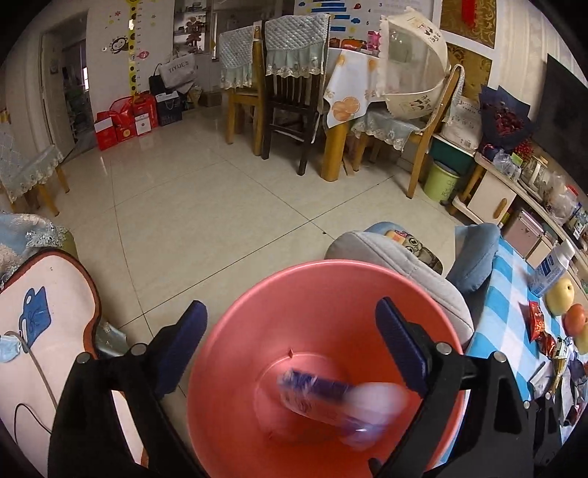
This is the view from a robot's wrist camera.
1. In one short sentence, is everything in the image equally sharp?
No, most of the room is clear, but the objects in the middle at the bottom are blurred.
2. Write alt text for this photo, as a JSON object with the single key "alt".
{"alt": "Two dark gripper fingers above a round pink container with blurred items inside, in a tiled room with chairs, a table and red bags in the background."}
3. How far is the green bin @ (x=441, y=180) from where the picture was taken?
119.5 cm, roughly.
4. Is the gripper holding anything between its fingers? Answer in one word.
No
